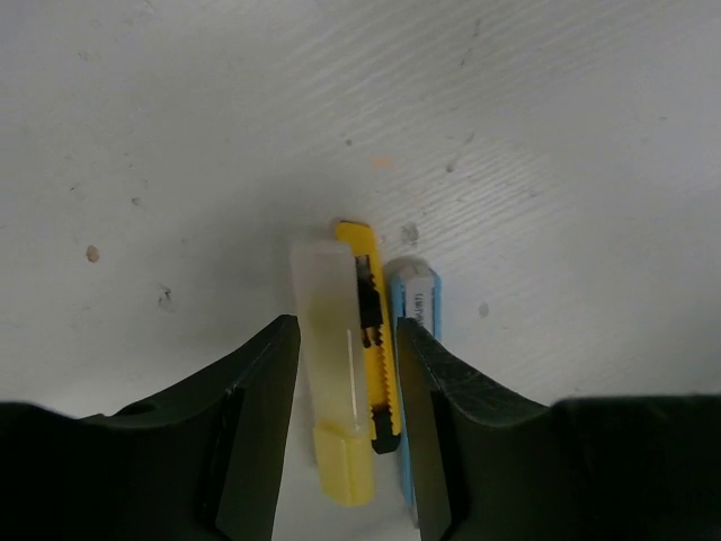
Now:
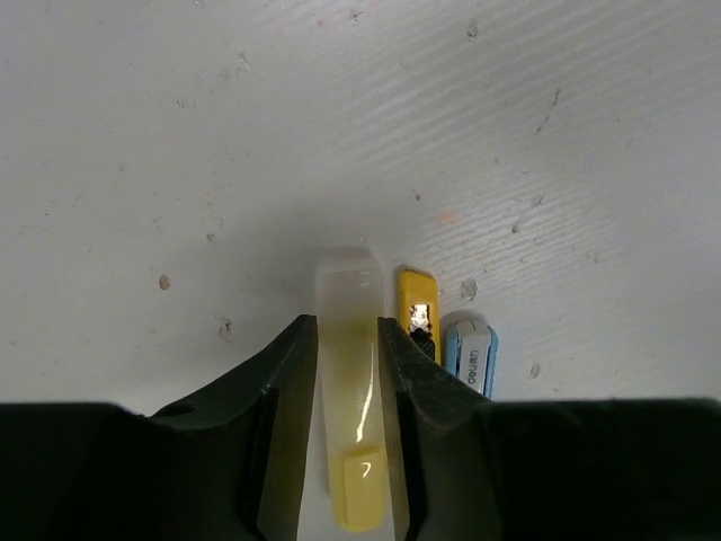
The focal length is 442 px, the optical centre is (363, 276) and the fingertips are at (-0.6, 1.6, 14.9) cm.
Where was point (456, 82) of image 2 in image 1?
[374, 18]
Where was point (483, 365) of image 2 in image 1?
[429, 308]
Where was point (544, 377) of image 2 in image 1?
[494, 316]
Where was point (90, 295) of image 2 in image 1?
[12, 275]
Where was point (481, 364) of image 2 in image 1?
[427, 307]
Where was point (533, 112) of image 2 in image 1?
[455, 45]
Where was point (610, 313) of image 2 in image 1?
[550, 247]
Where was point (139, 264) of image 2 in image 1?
[61, 236]
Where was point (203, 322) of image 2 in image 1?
[141, 294]
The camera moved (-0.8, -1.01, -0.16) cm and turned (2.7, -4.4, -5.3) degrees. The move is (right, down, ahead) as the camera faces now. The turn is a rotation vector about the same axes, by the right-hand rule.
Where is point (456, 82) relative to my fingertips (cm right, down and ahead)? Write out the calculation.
Same point in image 1: (374, 18)
Lens distortion: small
Without the rotation = (374, 18) rotated by (-2.7, 4.4, 5.3) degrees = (430, 47)
Parallax in y = 47 - 82 = -35 px
Pixels from centre = 47 - 276 = -229 px
Depth = (focal length * move down - pixels from centre * move ahead) / parallax = (442 * (-1.01) - (-229) * (-0.16)) / (-35) = (-446.42 - 36.64) / (-35) = -483.06 / (-35) = 13.8 cm
Right of the camera = (x - centre x) * depth / focal length = (456 - 363) * 13.8 / 442 = 2.9 cm
Down from the camera = (y - centre y) * depth / focal length = (82 - 276) * 13.8 / 442 = -6.1 cm
From the fingertips = (right, down, depth) - fingertips = (2.9, -6.1, 13.8) - (-0.6, 1.6, 14.9) = (3.5, -7.7, -1.1) cm
Would closing now pinch that exact spot? no
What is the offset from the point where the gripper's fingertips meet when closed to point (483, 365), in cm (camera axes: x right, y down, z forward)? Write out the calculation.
Same point in image 1: (429, 308)
Lens distortion: small
Without the rotation = (429, 308) rotated by (-2.7, 4.4, 5.3) degrees = (460, 337)
Parallax in y = 337 - 365 = -28 px
Pixels from centre = 337 - 276 = 61 px
Depth = (focal length * move down - pixels from centre * move ahead) / parallax = (442 * (-1.01) - 61 * (-0.16)) / (-28) = (-446.42 - (-9.76)) / (-28) = -436.66 / (-28) = 15.6 cm
Right of the camera = (x - centre x) * depth / focal length = (483 - 363) * 15.6 / 442 = 4.2 cm
Down from the camera = (y - centre y) * depth / focal length = (365 - 276) * 15.6 / 442 = 3.1 cm
From the fingertips = (right, down, depth) - fingertips = (4.2, 3.1, 15.6) - (-0.6, 1.6, 14.9) = (4.8, 1.5, 0.7) cm
Would closing now pinch that exact spot? maybe
